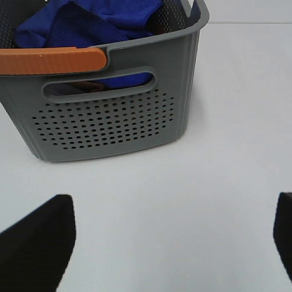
Aligning the TCP with the royal-blue fuzzy cloth towel @ x=96, y=21 requires a shift to the left.
In the gripper's forward direction, the gap from the tips to the orange ribbed handle @ x=40, y=60 measures 0.20 m.
With the gripper as reference, the orange ribbed handle @ x=40, y=60 sits to the left.
